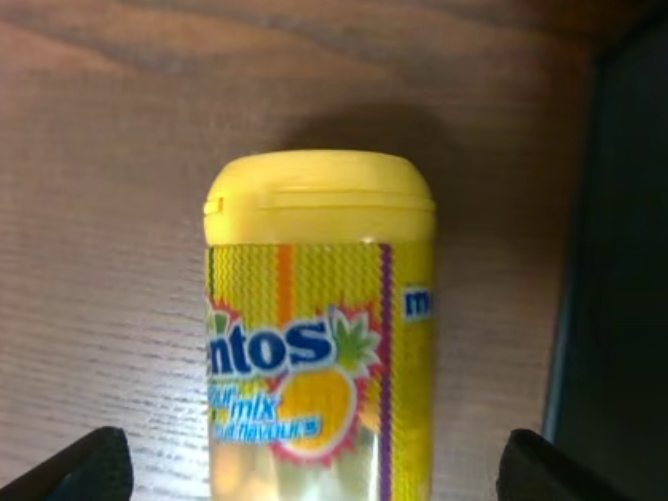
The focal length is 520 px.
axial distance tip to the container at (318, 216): 2.9 cm
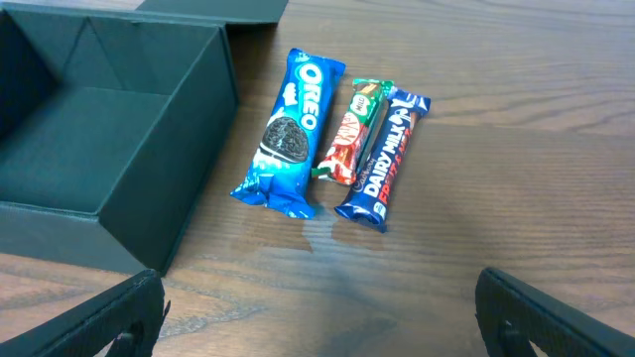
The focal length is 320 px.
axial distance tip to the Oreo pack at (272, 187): 11.9 cm
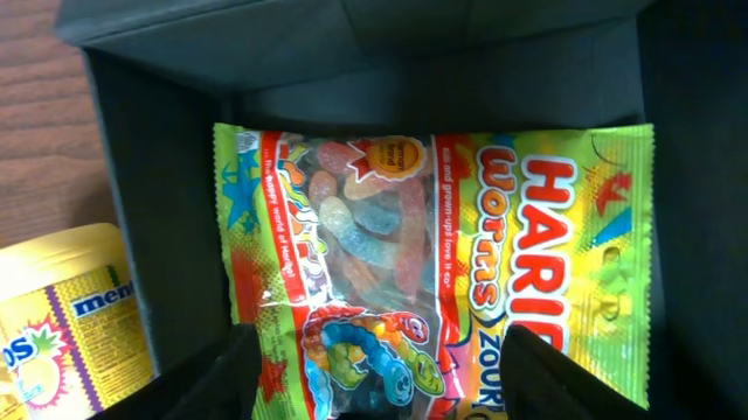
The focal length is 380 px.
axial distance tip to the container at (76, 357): 3.8 cm
